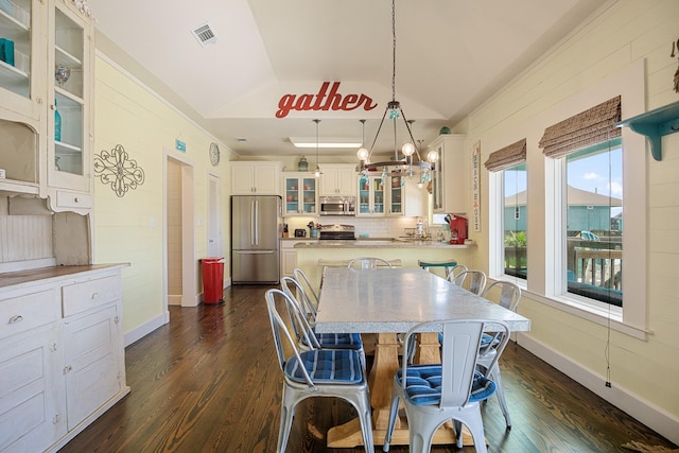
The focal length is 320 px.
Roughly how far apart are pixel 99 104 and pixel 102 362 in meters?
2.18

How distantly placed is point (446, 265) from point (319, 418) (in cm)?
253

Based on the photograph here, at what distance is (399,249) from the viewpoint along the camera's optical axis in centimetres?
432

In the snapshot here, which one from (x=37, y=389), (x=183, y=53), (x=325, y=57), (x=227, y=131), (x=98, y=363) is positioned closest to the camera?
(x=37, y=389)

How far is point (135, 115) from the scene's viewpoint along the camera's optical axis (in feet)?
11.1

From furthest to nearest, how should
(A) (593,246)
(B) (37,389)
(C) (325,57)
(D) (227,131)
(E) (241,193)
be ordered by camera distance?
(E) (241,193) → (D) (227,131) → (C) (325,57) → (A) (593,246) → (B) (37,389)

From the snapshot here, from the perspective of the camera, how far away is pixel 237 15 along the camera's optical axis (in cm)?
310

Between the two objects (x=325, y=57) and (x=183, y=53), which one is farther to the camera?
(x=325, y=57)

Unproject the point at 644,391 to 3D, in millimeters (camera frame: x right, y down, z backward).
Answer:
(1850, 1004, -1970)

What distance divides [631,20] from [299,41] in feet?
9.28

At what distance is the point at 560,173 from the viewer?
290 centimetres

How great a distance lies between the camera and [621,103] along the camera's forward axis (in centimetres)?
210

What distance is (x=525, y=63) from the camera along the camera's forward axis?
3.00m

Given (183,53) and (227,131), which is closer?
(183,53)

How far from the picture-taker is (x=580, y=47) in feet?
8.09

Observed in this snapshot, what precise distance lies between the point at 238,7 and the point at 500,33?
2345 millimetres

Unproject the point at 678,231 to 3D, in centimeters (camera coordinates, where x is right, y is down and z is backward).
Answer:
(187, 3, -179)

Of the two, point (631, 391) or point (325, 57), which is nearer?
point (631, 391)

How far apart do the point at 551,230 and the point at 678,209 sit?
115cm

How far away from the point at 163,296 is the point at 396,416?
3.32m

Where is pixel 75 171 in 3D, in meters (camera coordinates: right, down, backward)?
(-1.73, -0.36, -2.13)

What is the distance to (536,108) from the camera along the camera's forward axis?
3.01 m

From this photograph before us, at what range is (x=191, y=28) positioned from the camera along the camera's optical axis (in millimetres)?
2998
